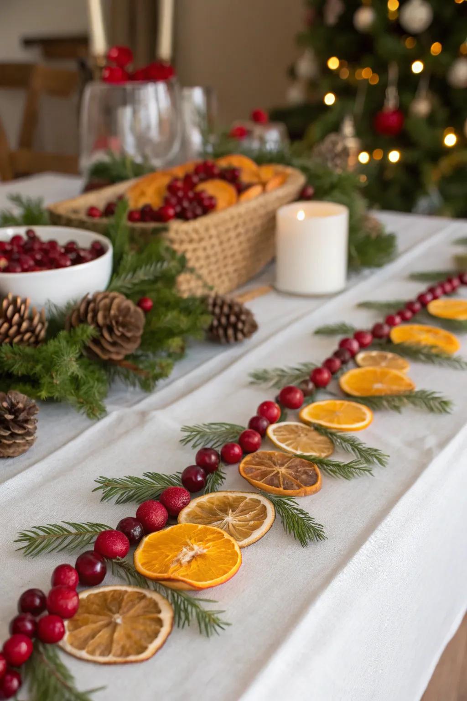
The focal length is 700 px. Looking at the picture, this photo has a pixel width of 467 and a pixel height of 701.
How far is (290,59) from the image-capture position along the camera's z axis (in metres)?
3.68

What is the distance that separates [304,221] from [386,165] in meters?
1.85

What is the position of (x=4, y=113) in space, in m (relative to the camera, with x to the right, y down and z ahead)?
(-1.37, -1.42, 4.22)

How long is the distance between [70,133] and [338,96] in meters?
2.06

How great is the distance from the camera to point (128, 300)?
713 millimetres

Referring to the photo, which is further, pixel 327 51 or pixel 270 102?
pixel 270 102

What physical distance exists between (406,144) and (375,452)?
7.62ft

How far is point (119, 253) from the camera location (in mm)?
831

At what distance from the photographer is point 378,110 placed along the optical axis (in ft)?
8.77

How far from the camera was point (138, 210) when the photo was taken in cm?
93

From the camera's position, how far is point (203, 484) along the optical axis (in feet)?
1.79

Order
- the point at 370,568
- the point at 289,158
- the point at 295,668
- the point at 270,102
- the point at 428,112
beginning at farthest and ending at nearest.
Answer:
the point at 270,102
the point at 428,112
the point at 289,158
the point at 370,568
the point at 295,668

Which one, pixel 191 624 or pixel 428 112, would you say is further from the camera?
pixel 428 112

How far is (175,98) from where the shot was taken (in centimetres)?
126

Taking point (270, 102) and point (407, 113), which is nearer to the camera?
point (407, 113)

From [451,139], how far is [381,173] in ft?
0.97

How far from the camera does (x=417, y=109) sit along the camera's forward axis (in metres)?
2.49

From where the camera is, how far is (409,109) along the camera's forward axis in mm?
2551

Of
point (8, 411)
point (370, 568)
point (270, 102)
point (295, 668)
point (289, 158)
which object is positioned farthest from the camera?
point (270, 102)

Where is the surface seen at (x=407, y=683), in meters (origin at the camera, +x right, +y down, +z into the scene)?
(0.13, 0.25, 0.53)

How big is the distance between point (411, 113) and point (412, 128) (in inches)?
2.8

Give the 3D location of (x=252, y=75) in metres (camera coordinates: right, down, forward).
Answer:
(0.10, -1.48, 3.80)

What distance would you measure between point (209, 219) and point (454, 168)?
1.97 metres
